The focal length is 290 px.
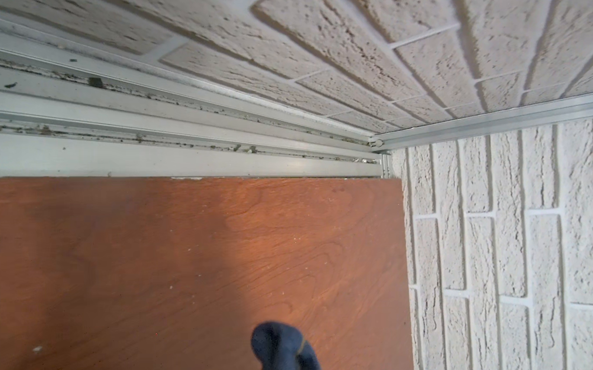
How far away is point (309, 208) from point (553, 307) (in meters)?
0.506

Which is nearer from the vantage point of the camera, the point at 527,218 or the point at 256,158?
the point at 256,158

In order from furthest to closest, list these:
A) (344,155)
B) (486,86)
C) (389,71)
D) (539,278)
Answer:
(539,278) → (344,155) → (486,86) → (389,71)

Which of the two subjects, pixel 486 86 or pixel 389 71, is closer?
pixel 389 71

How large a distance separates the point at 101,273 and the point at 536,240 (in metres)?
0.651

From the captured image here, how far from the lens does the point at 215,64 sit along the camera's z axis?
0.772 feet

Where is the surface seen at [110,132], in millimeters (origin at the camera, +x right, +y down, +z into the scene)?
(-118, -31, 183)

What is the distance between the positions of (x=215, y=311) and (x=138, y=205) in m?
0.091

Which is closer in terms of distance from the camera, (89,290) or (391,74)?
(89,290)

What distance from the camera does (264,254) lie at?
255mm

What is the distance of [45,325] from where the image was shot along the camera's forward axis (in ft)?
0.408

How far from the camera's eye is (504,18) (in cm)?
20.9

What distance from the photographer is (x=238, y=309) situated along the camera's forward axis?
0.223m

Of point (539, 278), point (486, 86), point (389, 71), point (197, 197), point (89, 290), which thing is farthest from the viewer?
point (539, 278)

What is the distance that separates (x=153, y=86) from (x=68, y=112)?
84 millimetres

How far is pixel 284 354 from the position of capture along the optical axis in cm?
7.9

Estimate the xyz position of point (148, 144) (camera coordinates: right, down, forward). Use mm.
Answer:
(-105, -26, 203)

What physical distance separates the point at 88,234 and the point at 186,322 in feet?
0.266

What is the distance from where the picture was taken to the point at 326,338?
13.02 inches

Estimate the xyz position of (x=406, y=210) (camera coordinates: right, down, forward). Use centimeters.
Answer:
(23.7, 5.5, 64.1)

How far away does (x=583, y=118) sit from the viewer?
48.1cm

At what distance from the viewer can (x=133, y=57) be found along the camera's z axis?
0.692 ft

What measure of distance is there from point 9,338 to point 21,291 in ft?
0.060
